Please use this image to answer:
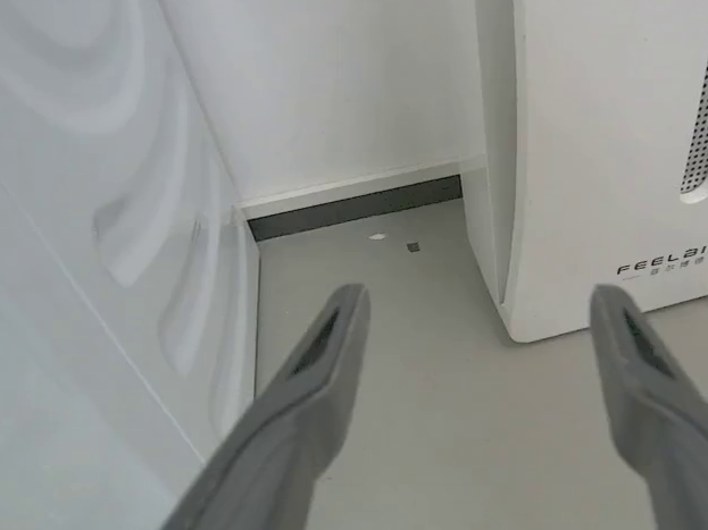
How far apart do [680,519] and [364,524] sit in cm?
50.3

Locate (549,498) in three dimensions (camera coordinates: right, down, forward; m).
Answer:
(0.178, 0.217, 0.490)

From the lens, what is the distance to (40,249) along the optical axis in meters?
0.33

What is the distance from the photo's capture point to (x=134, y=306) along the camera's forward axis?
0.42m

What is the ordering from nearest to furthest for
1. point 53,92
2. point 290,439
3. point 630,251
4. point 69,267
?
point 290,439, point 69,267, point 53,92, point 630,251

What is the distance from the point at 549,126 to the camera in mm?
423

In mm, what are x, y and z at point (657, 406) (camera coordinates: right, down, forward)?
(45, 21, 76)

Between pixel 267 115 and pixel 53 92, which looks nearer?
pixel 53 92

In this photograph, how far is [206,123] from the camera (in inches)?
31.82

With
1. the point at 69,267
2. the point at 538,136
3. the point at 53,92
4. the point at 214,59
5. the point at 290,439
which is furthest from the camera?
the point at 214,59

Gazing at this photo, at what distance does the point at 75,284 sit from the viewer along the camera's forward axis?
0.35 meters

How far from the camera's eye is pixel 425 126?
813 millimetres

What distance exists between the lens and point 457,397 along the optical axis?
0.60 m

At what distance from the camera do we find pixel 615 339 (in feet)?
0.30

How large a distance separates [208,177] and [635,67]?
1.666ft

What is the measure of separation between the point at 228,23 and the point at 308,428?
73.2 centimetres

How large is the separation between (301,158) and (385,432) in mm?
431

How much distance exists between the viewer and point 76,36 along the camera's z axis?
1.447 feet

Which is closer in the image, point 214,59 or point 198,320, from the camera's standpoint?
point 198,320

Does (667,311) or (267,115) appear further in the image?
(267,115)

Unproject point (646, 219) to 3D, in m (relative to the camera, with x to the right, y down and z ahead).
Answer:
(0.277, -0.044, 0.494)

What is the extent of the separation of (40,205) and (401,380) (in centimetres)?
40.8

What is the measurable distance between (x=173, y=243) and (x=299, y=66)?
1.115ft
